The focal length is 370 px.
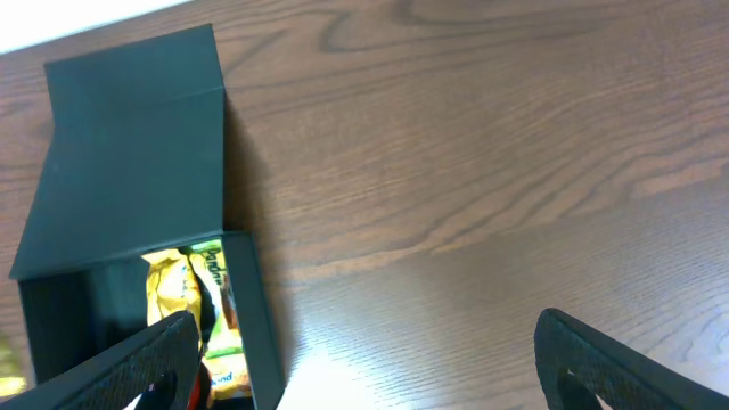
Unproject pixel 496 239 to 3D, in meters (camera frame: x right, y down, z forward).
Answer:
(0.147, 0.040, 0.402)

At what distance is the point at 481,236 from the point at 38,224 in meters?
0.448

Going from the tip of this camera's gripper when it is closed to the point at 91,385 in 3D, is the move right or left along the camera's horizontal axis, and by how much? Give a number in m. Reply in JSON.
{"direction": "left", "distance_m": 0.045}

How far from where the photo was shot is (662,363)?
392mm

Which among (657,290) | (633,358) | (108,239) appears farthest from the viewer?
(657,290)

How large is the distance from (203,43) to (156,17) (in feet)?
0.215

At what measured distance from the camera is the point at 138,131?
1.315 feet

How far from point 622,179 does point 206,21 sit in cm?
49.9

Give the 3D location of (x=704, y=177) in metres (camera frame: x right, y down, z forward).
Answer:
(0.374, -0.028, 0.398)

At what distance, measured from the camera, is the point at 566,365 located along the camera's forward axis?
79 mm

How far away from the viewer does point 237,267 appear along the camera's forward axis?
0.348 m

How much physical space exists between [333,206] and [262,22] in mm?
227

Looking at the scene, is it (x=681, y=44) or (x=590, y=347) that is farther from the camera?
(x=681, y=44)

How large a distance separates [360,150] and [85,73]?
1.084ft

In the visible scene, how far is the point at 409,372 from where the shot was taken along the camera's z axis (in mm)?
399

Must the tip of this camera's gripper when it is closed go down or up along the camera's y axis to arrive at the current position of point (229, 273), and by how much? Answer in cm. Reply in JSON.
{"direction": "down", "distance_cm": 2.8}

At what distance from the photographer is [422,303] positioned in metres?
0.402

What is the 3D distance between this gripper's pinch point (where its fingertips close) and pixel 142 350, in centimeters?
4.9

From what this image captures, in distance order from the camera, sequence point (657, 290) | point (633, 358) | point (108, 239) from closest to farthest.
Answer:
point (633, 358)
point (108, 239)
point (657, 290)

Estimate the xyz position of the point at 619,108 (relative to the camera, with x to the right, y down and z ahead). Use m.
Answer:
(0.285, -0.104, 0.404)

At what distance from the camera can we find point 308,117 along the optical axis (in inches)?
16.31

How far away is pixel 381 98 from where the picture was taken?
1.354 ft

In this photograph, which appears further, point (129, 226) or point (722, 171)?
point (722, 171)

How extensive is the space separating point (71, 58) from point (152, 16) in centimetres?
10.6

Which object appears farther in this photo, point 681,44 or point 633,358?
point 681,44

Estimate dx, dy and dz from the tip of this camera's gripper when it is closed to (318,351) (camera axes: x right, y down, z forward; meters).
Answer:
(-0.047, 0.127, 0.308)

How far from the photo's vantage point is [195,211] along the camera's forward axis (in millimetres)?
340
